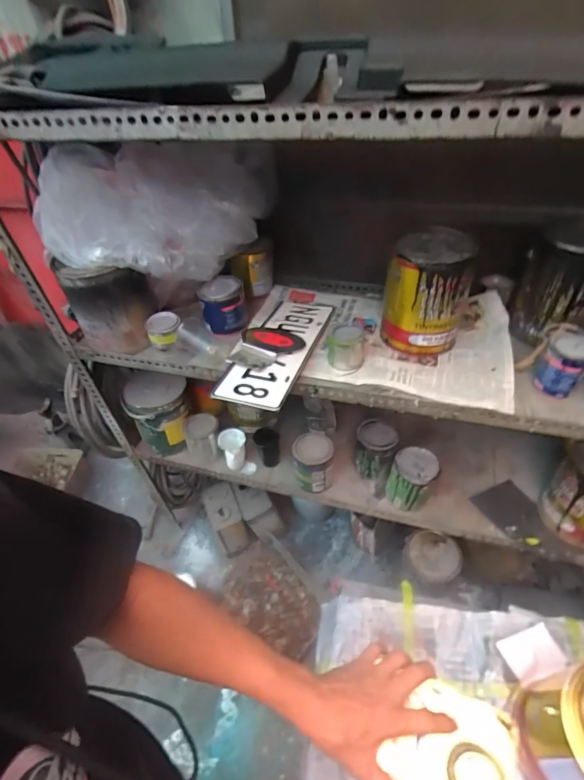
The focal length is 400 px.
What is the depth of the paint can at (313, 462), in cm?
105.9
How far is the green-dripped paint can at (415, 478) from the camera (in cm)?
100.3
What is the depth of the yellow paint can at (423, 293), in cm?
82.0
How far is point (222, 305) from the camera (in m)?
0.875
